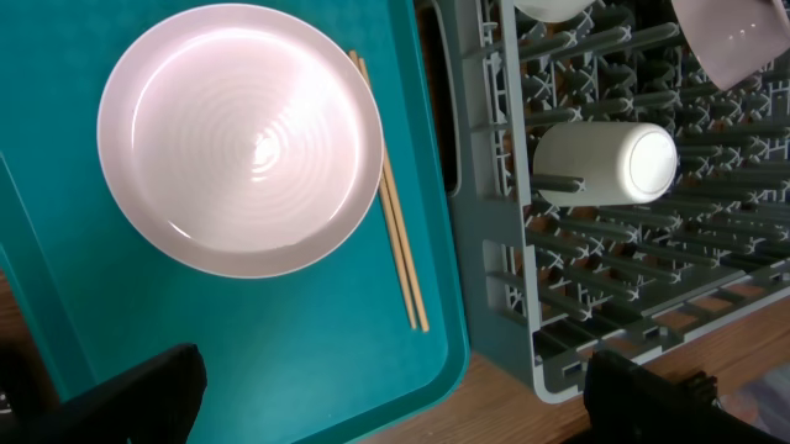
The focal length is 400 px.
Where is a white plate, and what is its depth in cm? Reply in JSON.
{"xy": [240, 130], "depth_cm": 28.7}
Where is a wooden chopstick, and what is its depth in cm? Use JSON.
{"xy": [390, 201], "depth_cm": 33.7}
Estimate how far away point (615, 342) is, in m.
0.361
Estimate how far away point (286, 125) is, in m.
0.298
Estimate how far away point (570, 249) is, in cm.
32.0
